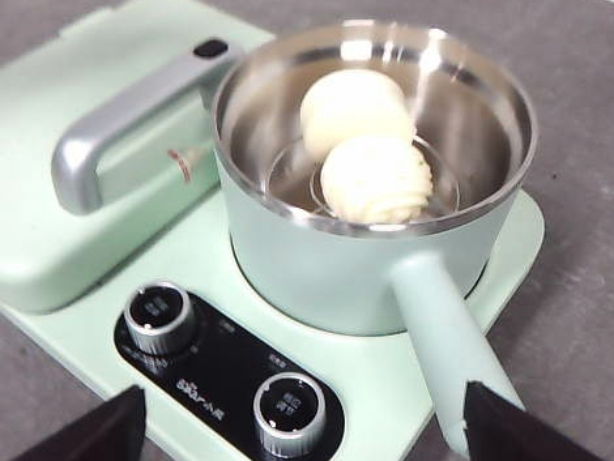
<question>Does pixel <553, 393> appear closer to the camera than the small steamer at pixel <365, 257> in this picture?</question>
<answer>Nope.</answer>
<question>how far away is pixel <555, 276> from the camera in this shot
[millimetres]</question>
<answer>399 millimetres.</answer>
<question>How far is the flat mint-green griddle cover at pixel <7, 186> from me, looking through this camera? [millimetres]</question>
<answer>327 millimetres.</answer>
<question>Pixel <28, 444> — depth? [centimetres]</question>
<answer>31.9 centimetres.</answer>
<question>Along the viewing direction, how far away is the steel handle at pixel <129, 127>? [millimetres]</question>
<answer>311 millimetres.</answer>
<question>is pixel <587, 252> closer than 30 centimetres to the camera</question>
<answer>Nope.</answer>
